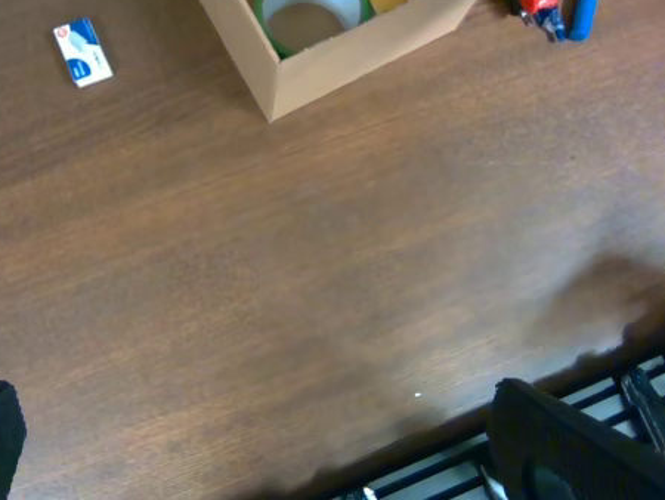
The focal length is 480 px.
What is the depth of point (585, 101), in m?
0.42
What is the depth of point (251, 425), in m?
0.37
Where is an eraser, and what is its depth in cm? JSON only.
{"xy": [76, 36], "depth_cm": 40.1}
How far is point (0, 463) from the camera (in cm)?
8.7
